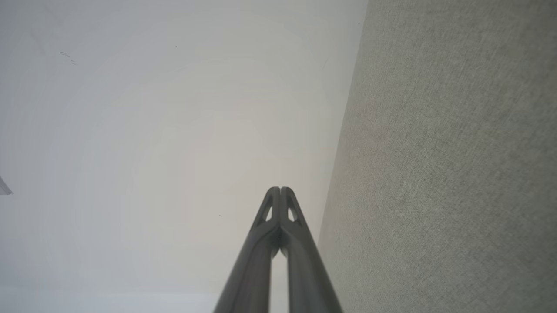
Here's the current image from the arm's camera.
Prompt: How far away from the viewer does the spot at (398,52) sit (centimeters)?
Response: Its depth is about 21.2cm.

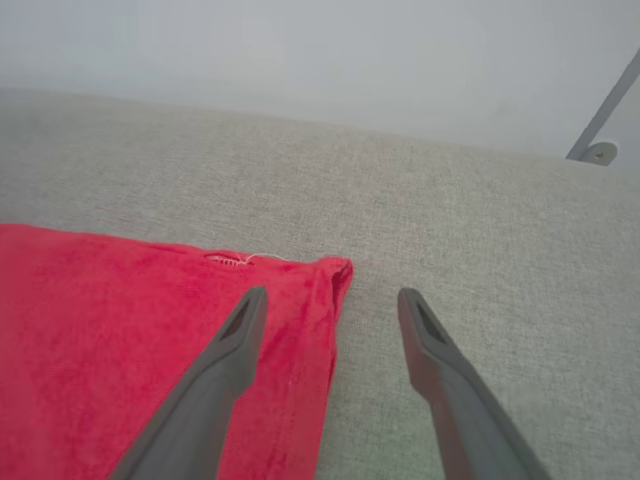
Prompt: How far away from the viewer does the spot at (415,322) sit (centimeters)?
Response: Its depth is about 8.8cm.

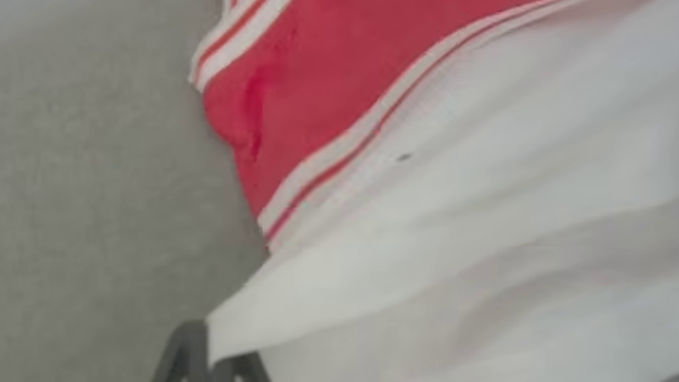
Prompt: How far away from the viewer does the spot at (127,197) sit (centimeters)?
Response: Its depth is about 24.6cm.

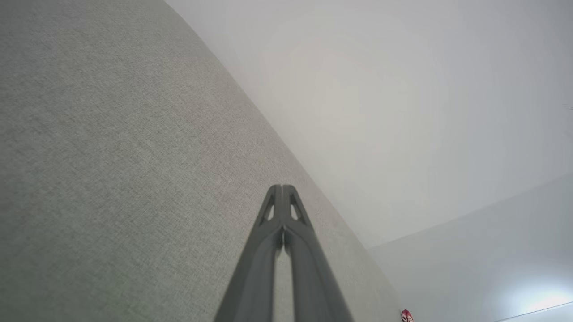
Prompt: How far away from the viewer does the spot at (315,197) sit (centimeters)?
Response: Its depth is about 43.0cm.

